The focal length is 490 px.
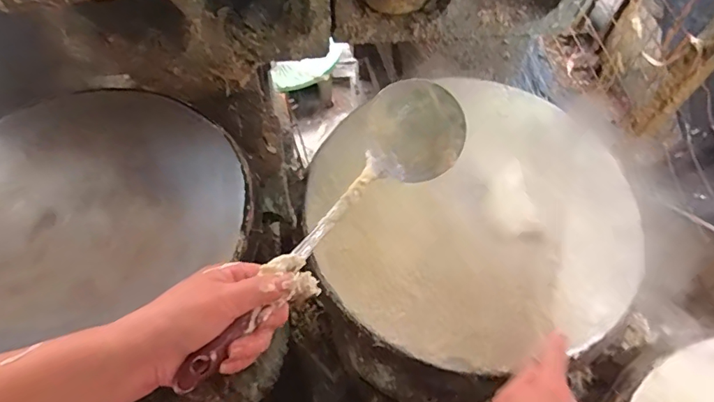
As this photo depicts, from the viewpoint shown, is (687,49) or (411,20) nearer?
(411,20)

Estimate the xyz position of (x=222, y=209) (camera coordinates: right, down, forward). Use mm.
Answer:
(-150, 10, 549)

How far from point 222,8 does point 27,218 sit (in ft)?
1.26

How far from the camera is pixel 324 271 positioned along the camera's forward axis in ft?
1.70

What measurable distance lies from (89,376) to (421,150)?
12.96 inches

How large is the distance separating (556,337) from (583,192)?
15.7 cm

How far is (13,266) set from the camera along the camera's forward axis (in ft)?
1.66

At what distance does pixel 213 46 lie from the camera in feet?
2.39

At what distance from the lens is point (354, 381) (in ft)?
4.04

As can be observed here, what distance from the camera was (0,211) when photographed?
0.54m

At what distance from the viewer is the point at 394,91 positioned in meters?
0.46

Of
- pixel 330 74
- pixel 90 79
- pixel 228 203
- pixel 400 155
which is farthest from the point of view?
pixel 330 74

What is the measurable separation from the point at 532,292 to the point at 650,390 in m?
0.14

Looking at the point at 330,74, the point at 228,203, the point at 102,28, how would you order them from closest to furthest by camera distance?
1. the point at 228,203
2. the point at 102,28
3. the point at 330,74

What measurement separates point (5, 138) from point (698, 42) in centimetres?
104.9

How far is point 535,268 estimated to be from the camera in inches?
19.79

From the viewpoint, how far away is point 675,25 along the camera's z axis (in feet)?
2.89

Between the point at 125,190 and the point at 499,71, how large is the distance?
610 mm

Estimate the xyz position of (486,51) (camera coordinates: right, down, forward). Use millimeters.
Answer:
(208, -240, 790)

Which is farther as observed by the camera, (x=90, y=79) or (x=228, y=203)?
(x=90, y=79)

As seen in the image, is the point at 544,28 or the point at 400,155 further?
the point at 544,28

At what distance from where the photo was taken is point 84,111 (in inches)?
24.38

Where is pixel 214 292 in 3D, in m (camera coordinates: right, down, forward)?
(-0.102, 0.066, 0.353)
